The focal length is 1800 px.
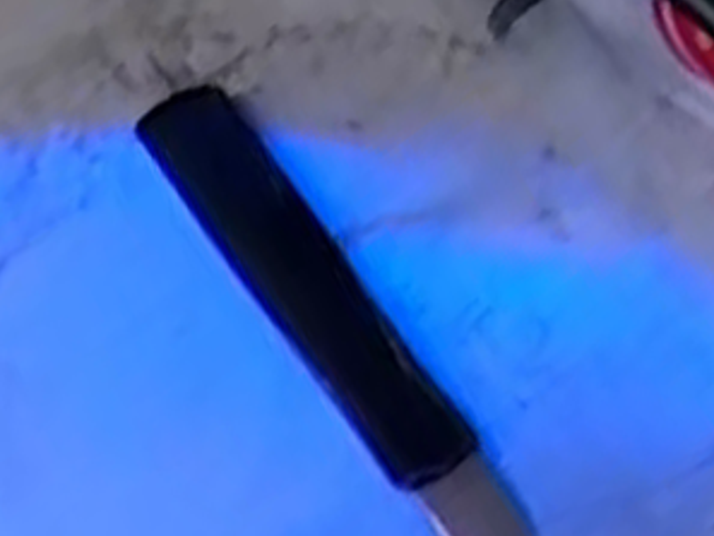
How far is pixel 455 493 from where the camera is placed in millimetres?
450

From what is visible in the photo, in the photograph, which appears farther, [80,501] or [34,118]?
[34,118]

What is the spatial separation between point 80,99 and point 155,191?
3.8cm

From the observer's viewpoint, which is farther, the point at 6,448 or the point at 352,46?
the point at 352,46

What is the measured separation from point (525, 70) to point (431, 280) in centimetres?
7.1

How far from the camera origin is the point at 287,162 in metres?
0.508

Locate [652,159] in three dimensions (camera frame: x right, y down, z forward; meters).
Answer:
(0.082, -0.030, 0.496)

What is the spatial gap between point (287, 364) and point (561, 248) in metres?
0.083

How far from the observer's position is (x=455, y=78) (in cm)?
52.3

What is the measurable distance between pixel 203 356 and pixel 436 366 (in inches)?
2.45

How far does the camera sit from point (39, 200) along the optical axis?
506 mm

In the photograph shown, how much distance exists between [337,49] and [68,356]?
12.4cm

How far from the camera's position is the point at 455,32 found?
0.530 m

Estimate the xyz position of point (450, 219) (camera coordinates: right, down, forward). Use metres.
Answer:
(0.026, -0.013, 0.500)

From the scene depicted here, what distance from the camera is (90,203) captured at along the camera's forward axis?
506mm

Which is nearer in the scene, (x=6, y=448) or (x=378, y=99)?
(x=6, y=448)

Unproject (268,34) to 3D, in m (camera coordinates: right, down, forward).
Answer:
(-0.026, -0.069, 0.533)

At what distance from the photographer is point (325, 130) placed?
0.517 m

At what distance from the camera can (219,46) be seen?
1.737 ft

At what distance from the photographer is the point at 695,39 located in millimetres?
525

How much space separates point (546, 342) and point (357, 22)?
12.0 cm
